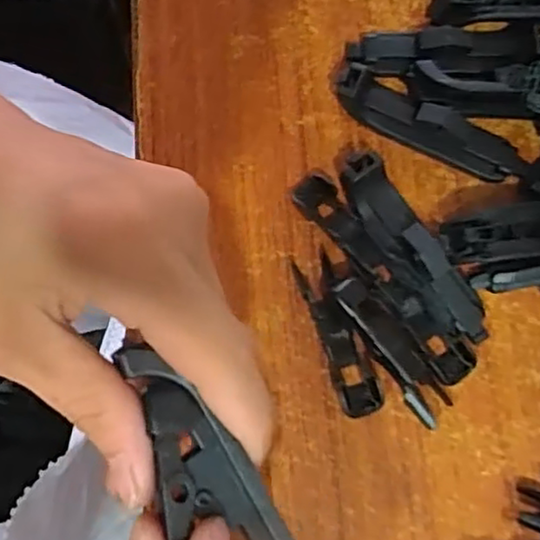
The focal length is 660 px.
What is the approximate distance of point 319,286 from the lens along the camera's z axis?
0.793 ft

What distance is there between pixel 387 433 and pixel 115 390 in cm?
11.0

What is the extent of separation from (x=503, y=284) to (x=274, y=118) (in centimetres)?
10.3

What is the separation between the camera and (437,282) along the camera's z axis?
0.235 metres

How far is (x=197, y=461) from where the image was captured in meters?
0.168

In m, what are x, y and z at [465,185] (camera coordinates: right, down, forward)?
(0.075, -0.033, 0.254)

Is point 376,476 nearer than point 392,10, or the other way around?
point 376,476

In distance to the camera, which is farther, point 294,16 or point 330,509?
point 294,16

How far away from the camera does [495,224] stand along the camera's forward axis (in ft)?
0.761

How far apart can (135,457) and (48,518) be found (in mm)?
147

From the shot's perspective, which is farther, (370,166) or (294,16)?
(294,16)

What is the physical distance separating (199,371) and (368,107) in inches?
5.40

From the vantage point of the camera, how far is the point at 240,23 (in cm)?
25.8

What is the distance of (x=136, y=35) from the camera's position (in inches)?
9.98

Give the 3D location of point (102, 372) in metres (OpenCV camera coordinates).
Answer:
(-0.041, 0.025, 0.161)

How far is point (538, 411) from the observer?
0.790ft

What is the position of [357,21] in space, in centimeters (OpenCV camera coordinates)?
(3.6, -10.2, 26.2)

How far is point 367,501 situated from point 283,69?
0.527 ft

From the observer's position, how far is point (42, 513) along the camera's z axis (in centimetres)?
27.8

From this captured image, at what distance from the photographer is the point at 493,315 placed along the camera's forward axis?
0.808ft
